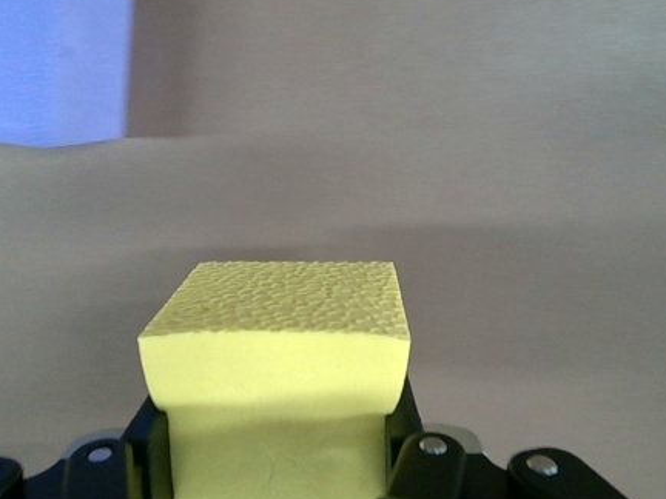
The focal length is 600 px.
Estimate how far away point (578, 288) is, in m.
0.25
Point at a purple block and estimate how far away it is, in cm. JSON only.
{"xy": [8, 51], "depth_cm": 19.3}
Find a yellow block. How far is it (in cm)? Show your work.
Pixel: (276, 359)
Edge pixels: (156, 402), (395, 402)
Apparent size = 395 - 156 = 239 px
True size ≈ 5.3 cm
Depth = focal length × true size / apparent size = 600 × 5.3 / 239 = 13.3 cm
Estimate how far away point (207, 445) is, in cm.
12.9
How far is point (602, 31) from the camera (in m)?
0.23
